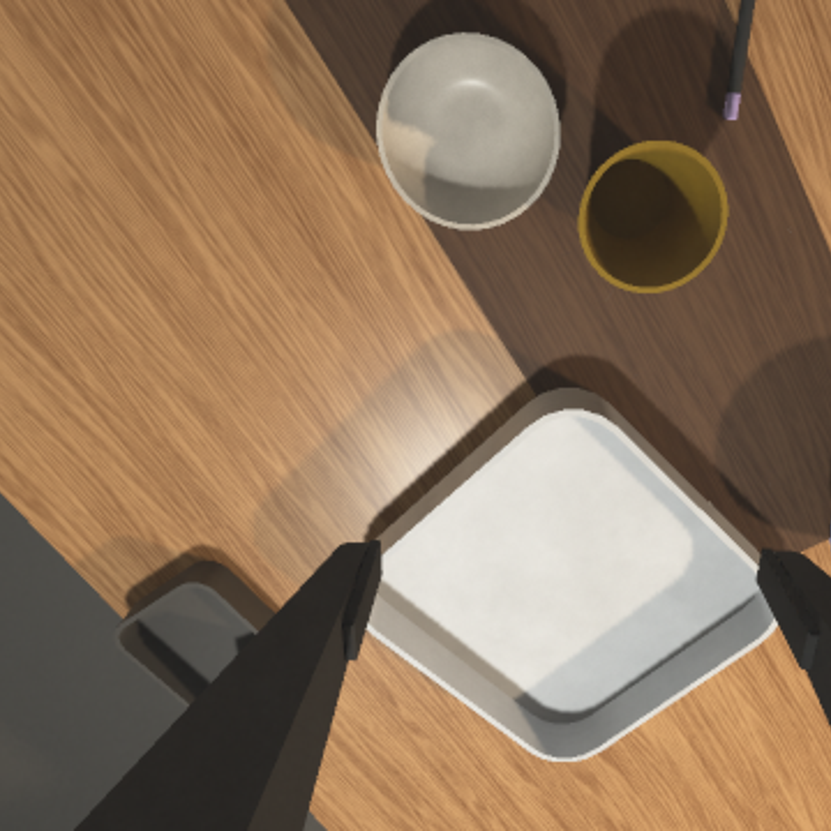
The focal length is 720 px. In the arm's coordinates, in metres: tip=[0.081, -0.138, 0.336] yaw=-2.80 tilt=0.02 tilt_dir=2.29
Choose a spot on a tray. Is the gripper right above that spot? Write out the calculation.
Tray: pixel (566, 580)
Spot straight below the gripper: (528, 223)
Gap right in the picture ≈ 0.035 m
Gap up in the picture ≈ -0.259 m
Picture right, in the arm's axes = (cos(yaw), sin(yaw)) = (cos(-2.80), sin(-2.80)) = (-0.942, -0.335)
Picture up, in the arm's axes = (-sin(yaw), cos(yaw)) = (0.335, -0.942)
Move = gap right × picture right + gap up × picture up = 0.035 × (-0.942, -0.335) + (-0.259) × (0.335, -0.942) = (-0.120, 0.232) m
Goal = tip + move = (0.081, -0.138) + (-0.120, 0.232) = (-0.039, 0.094) m
Distance to move = √((-0.120)² + 0.232²) = 0.261 m
Lined up (within 0.02 m)? 0.261 ≥ 0.02, so no
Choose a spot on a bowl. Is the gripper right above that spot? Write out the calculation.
Bowl: pixel (467, 130)
Spot straight below the gripper: (528, 223)
Gap right in the picture ≈ -0.037 m
Gap up in the picture ≈ 0.051 m
Picture right, in the arm's axes = (cos(yaw), sin(yaw)) = (cos(-2.80), sin(-2.80)) = (-0.942, -0.335)
Picture up, in the arm's axes = (-sin(yaw), cos(yaw)) = (0.335, -0.942)
Move = gap right × picture right + gap up × picture up = -0.037 × (-0.942, -0.335) + 0.051 × (0.335, -0.942) = (0.052, -0.036) m
Goal = tip + move = (0.081, -0.138) + (0.052, -0.036) = (0.133, -0.174) m
Distance to move = √(0.052² + (-0.036)²) = 0.063 m
Lined up (within 0.02 m)? 0.063 ≥ 0.02, so no
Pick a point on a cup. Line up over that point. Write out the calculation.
Cup: pixel (654, 215)
Spot straight below the gripper: (528, 223)
Gap right in the picture ≈ 0.074 m
Gap up in the picture ≈ 0.006 m
Picture right, in the arm's axes = (cos(yaw), sin(yaw)) = (cos(-2.80), sin(-2.80)) = (-0.942, -0.335)
Picture up, in the arm's axes = (-sin(yaw), cos(yaw)) = (0.335, -0.942)
Move = gap right × picture right + gap up × picture up = 0.074 × (-0.942, -0.335) + 0.006 × (0.335, -0.942) = (-0.068, -0.030) m
Goal = tip + move = (0.081, -0.138) + (-0.068, -0.030) = (0.013, -0.168) m
Distance to move = √((-0.068)² + (-0.030)²) = 0.074 m
Lined up to begin with (within 0.02 m)? 0.074 ≥ 0.02, so no
